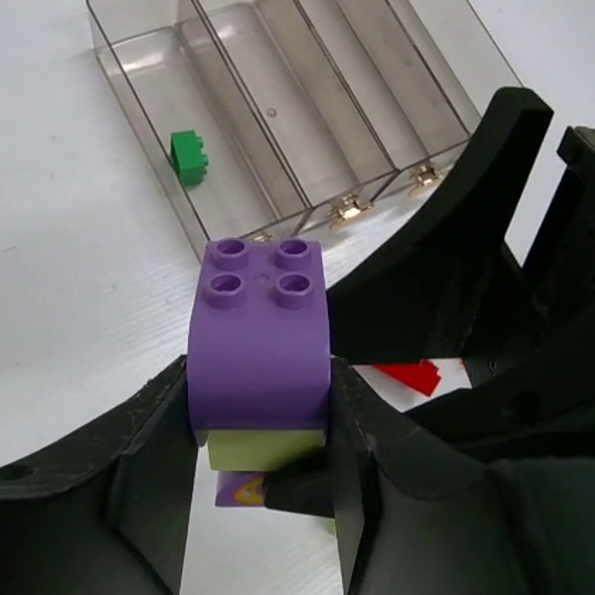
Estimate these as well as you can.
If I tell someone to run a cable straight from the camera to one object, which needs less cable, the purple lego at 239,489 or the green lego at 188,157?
the purple lego

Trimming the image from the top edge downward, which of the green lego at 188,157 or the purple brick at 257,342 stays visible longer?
the purple brick

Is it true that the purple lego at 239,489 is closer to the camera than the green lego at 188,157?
yes

